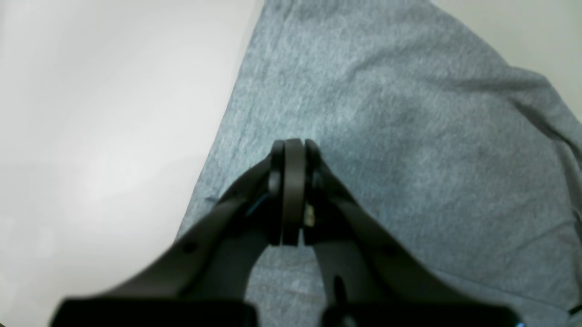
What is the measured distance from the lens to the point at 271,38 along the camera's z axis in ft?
0.640

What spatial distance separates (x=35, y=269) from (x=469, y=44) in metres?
0.399

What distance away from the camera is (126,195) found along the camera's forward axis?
176 mm

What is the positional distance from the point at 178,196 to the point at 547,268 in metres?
0.375

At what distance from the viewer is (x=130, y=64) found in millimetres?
176

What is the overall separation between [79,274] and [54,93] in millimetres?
126

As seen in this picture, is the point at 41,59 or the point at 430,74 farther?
the point at 430,74

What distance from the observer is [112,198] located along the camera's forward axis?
17.4 cm

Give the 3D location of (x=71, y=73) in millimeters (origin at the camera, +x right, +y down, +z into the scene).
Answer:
(-155, -64, 168)

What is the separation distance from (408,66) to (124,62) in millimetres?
228

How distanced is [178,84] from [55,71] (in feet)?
0.261

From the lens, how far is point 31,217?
0.164 metres

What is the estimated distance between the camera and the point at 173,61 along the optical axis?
0.596ft

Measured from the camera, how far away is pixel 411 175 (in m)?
0.224

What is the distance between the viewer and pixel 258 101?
0.635 ft

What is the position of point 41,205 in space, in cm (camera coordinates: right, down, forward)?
(-17.3, 2.7, 16.5)

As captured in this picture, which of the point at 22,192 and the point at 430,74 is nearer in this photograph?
the point at 22,192

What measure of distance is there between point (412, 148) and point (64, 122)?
271mm

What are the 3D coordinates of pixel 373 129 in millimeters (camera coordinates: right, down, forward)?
(68, -32, 216)

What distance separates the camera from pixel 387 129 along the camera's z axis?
0.219 meters
